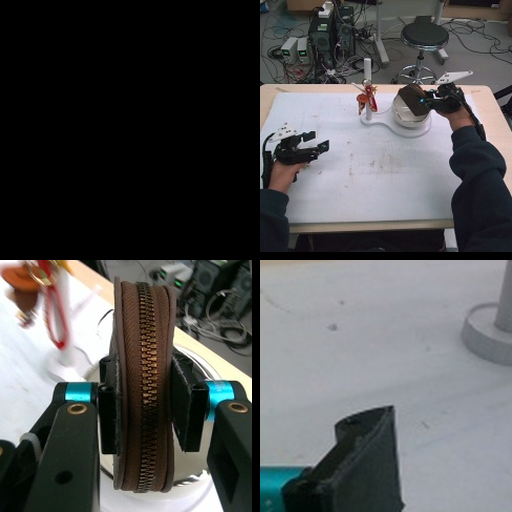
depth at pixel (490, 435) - 22 cm
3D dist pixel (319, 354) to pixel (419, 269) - 15 cm
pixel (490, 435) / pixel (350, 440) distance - 14 cm
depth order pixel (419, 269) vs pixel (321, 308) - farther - Pixel (419, 269)
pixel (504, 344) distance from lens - 27 cm
